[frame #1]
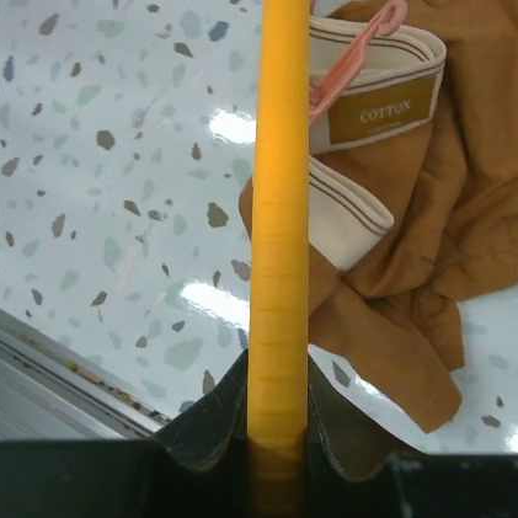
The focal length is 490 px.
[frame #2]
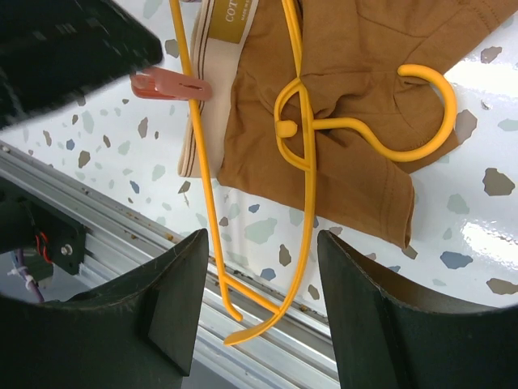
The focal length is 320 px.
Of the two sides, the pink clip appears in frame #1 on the right.
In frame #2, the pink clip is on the left.
